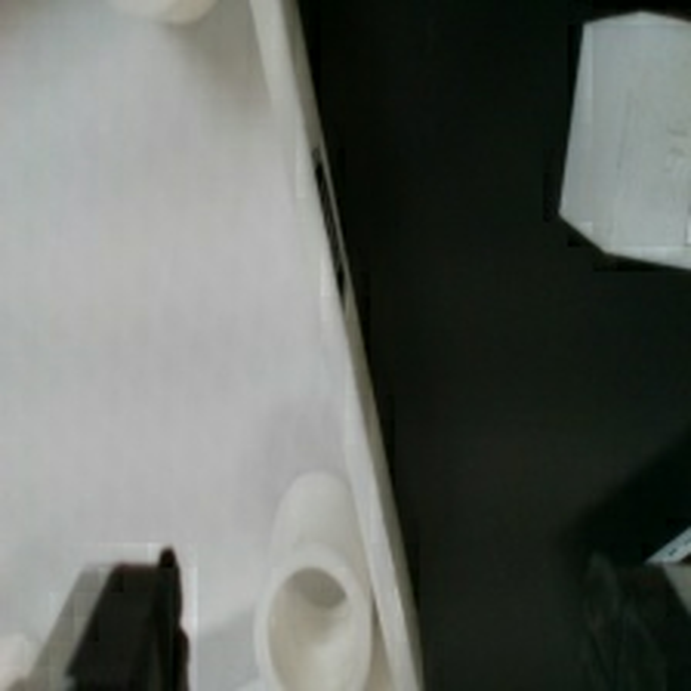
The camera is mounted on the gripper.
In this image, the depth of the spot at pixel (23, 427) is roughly 6 inches.
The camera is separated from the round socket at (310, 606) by 6 inches.
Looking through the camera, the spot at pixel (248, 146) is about 6 inches away.
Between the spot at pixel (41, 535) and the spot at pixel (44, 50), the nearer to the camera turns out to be the spot at pixel (44, 50).
